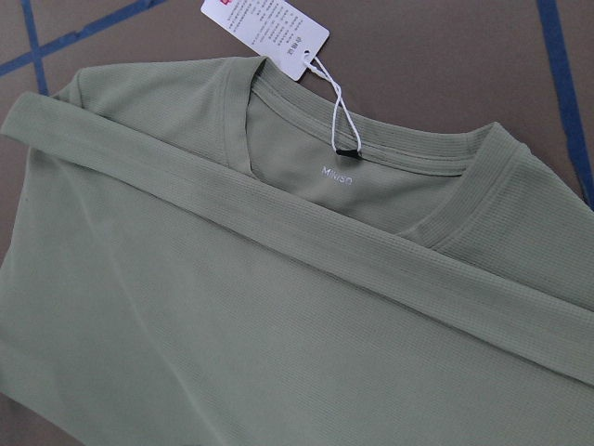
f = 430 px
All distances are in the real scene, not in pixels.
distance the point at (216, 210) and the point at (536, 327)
0.227 meters
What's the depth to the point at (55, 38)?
0.366 meters
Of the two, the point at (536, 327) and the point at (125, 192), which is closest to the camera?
the point at (536, 327)
